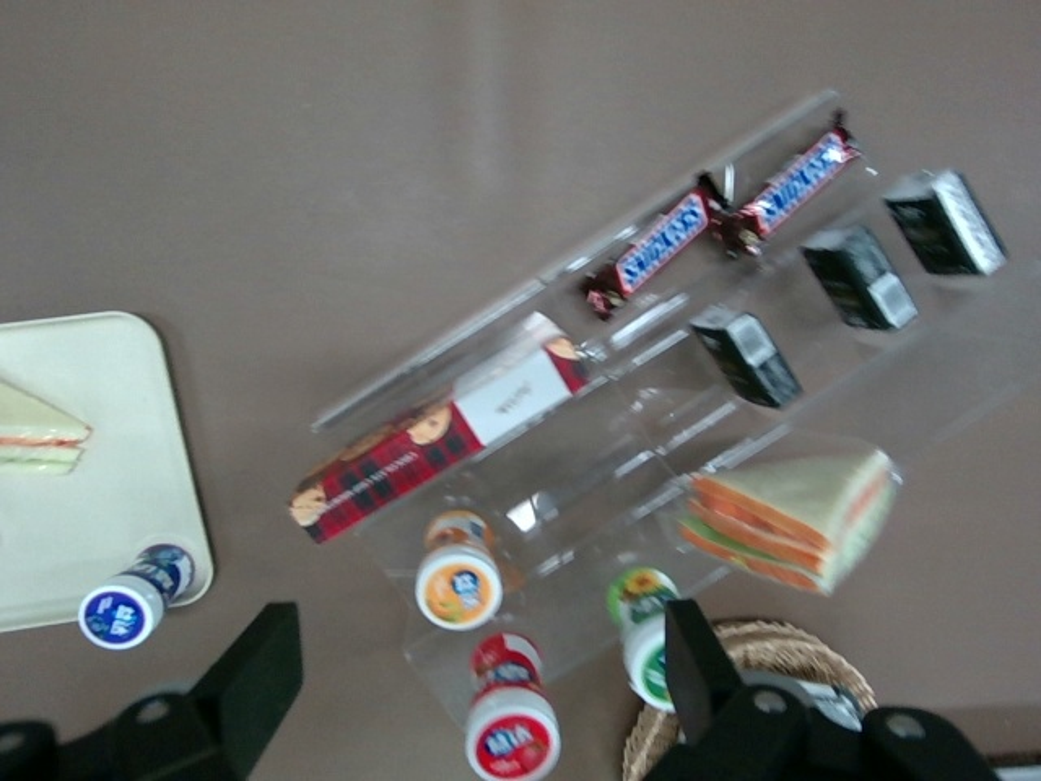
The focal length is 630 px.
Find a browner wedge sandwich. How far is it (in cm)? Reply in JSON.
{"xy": [791, 514], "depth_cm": 34.6}
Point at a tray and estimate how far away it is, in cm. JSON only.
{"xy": [98, 487], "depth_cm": 54.5}
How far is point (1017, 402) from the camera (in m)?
0.61
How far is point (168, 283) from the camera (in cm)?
52.1
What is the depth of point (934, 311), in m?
0.58
